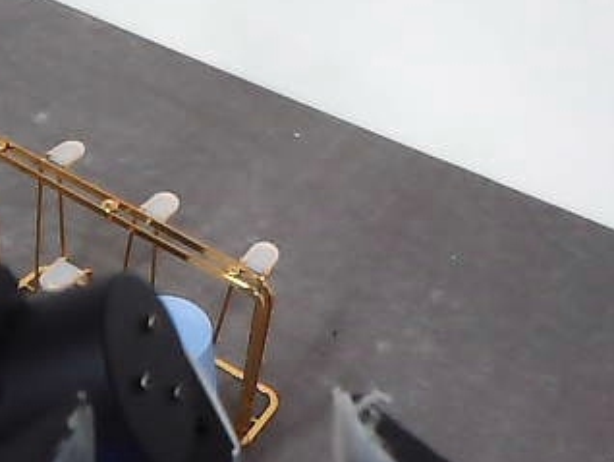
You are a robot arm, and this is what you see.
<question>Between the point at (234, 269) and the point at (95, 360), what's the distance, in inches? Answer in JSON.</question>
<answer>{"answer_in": 10.2}</answer>
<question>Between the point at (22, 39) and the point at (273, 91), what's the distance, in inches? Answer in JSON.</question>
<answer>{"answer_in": 11.0}</answer>
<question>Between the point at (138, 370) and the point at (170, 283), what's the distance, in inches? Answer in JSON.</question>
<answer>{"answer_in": 18.2}</answer>
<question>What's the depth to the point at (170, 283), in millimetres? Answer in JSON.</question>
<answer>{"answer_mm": 710}</answer>
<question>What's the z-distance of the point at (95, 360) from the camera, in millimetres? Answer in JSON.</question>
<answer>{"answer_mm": 238}</answer>
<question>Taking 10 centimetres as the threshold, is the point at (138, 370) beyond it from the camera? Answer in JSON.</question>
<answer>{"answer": true}</answer>
